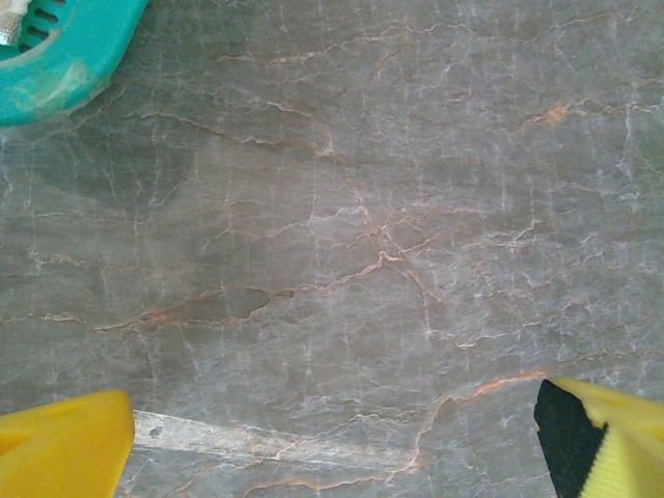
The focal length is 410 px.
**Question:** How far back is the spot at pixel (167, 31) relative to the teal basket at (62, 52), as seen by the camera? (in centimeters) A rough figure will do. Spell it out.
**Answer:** Three centimetres

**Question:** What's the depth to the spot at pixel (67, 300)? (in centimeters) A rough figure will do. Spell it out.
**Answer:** Nineteen centimetres

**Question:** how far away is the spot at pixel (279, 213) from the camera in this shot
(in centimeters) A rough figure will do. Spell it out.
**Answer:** Twenty-two centimetres

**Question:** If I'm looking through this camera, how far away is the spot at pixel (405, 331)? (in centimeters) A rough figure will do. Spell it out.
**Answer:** Twenty-four centimetres

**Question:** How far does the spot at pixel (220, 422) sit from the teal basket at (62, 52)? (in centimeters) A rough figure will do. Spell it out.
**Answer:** Nineteen centimetres

